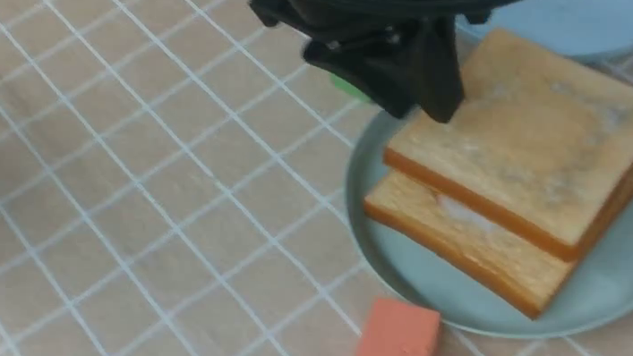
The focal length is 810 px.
- depth at point (188, 92): 0.569 m
- depth at point (500, 179): 0.444 m
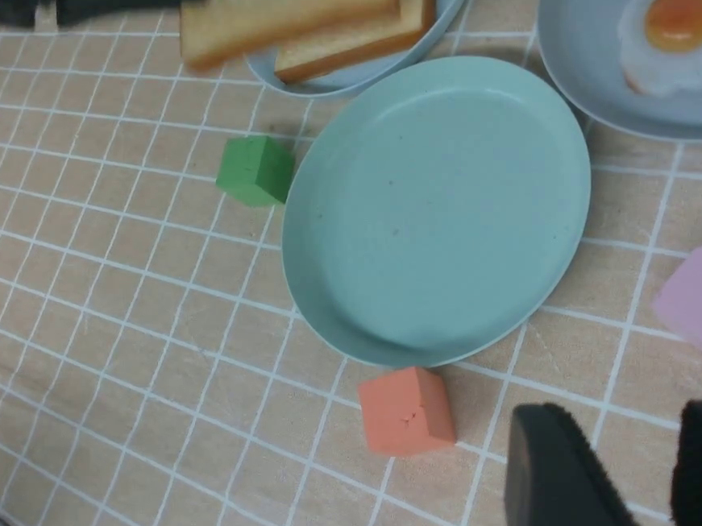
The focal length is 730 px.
- depth at point (655, 81): 0.390 m
- depth at point (197, 265): 0.520 m
